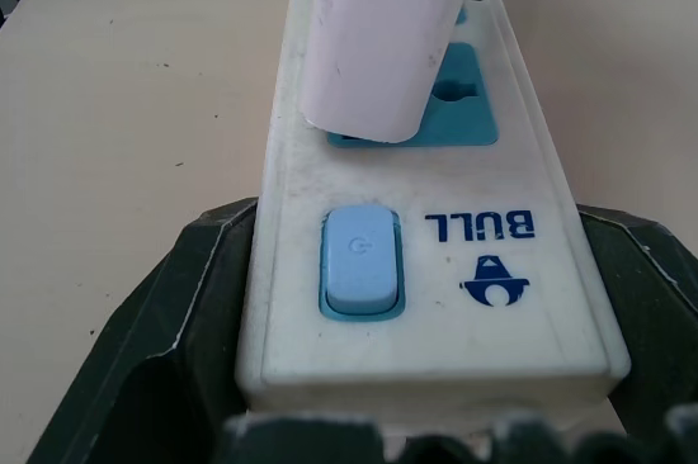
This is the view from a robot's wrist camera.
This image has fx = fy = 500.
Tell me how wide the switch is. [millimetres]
12 millimetres.
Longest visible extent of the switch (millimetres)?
18 millimetres.
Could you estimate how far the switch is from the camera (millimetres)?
77 millimetres.
